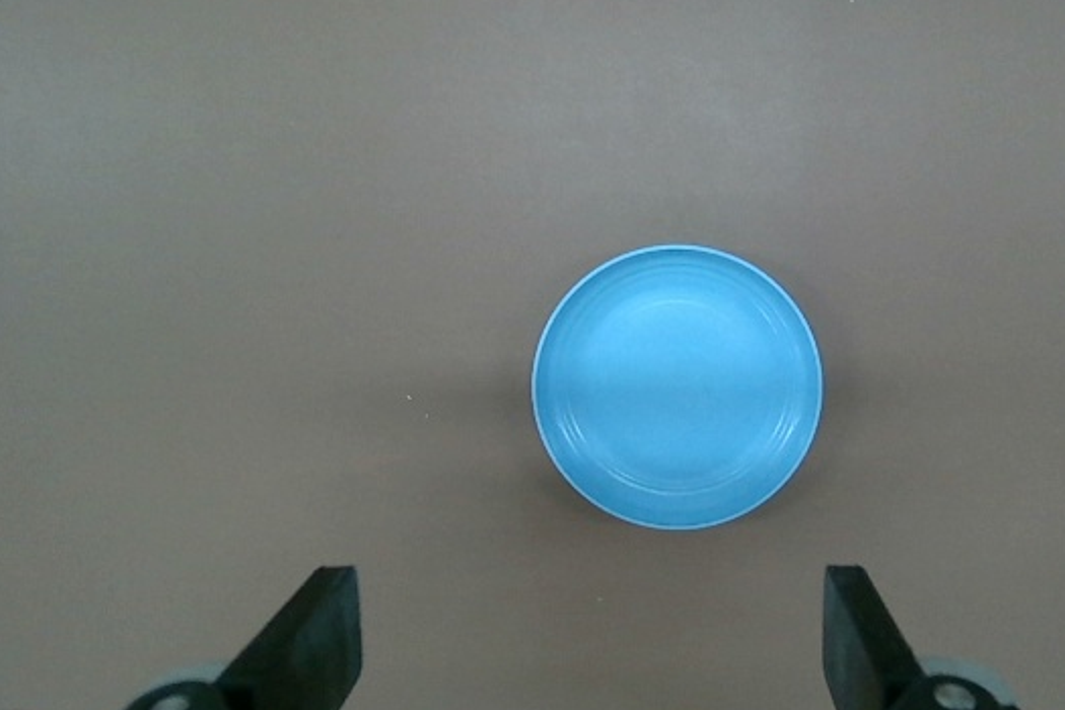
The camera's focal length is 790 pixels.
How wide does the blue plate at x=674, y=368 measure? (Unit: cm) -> I'd estimate 19.6 centimeters.
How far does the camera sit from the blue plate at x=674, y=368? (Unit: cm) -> Close to 55.3 centimeters.
